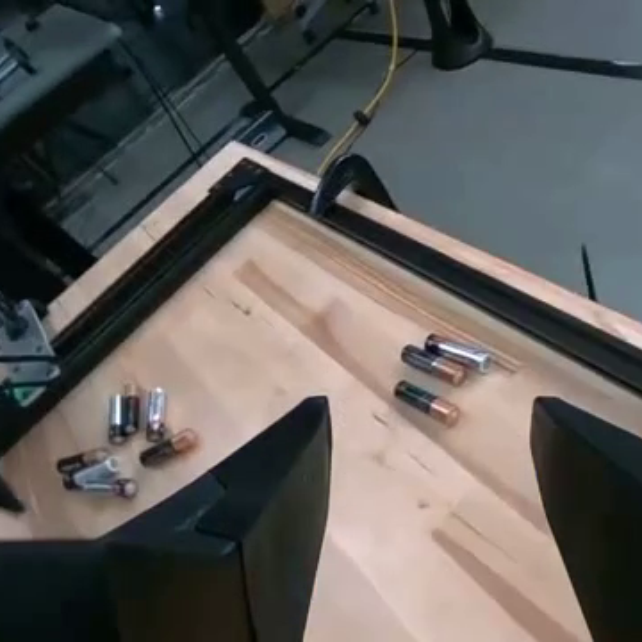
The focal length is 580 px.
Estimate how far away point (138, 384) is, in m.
0.55
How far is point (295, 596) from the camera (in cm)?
7.8
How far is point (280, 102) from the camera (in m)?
2.82
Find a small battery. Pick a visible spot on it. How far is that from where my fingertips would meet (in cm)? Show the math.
Where the fingertips would meet: at (441, 419), depth ≈ 10.9 cm
Small battery: at (412, 395), depth ≈ 39.5 cm
Ahead = object depth − fingertip depth = 39.5 − 10.9 = 28.6 cm
Right of the fingertips ≈ 0.8 cm
Down from the fingertips ≈ 3.2 cm
Distance = √(ahead² + right² + down²) = √(28.6² + 0.8² + 3.2²) = 28.8 cm
